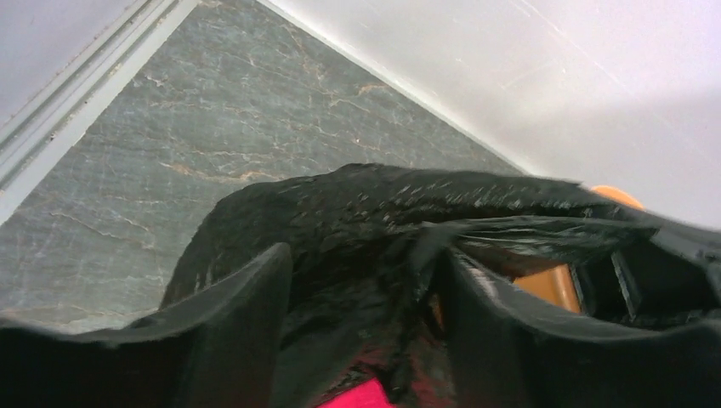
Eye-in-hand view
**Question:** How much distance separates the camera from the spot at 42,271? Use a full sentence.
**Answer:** The distance from the camera to the spot at 42,271 is 35.4 cm.

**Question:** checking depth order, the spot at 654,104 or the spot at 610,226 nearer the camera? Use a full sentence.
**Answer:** Weighing the spot at 654,104 against the spot at 610,226 for camera distance, the nearer is the spot at 610,226.

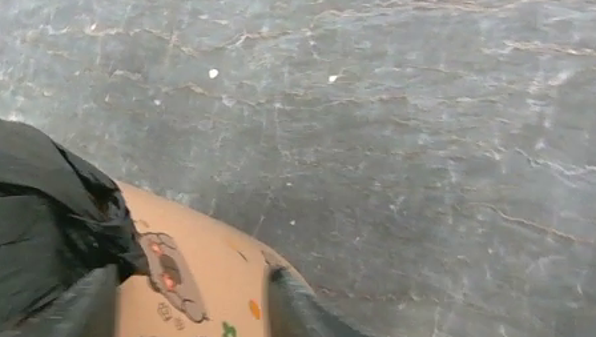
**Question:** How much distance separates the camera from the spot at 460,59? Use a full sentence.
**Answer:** The distance from the camera to the spot at 460,59 is 35.3 cm.

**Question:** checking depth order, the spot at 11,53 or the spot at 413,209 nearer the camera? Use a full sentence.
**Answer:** Weighing the spot at 11,53 against the spot at 413,209 for camera distance, the nearer is the spot at 413,209.

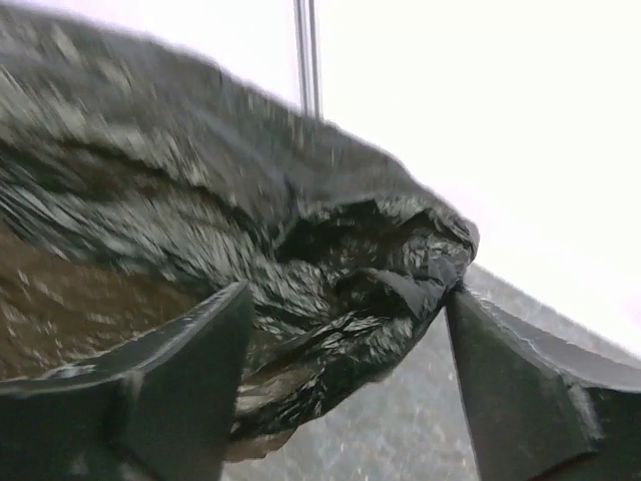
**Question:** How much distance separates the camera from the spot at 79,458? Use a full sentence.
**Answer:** The distance from the camera to the spot at 79,458 is 6.3 cm.

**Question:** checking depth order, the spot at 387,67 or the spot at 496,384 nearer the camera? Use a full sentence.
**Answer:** Weighing the spot at 387,67 against the spot at 496,384 for camera distance, the nearer is the spot at 496,384.

